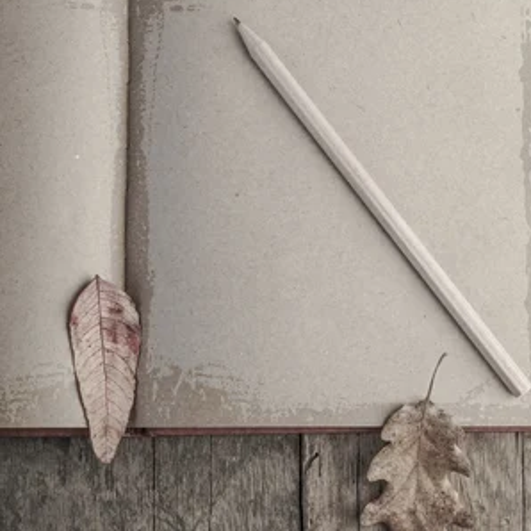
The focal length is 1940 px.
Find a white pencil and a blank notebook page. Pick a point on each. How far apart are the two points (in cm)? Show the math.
White pencil: pixel (383, 212), depth ~ 71.3 cm
Blank notebook page: pixel (394, 73), depth ~ 72.4 cm
Gap in the image plane ~ 5.1 cm
Depth gap = 72.4 - 71.3 = 1.1 cm
Distance = sqrt(gap in the image plane**2 + depth gap**2) = sqrt(5.1**2 + 1.1**2) = 5.2 cm
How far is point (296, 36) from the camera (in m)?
0.724
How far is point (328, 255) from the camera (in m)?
0.714
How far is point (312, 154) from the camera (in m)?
0.718
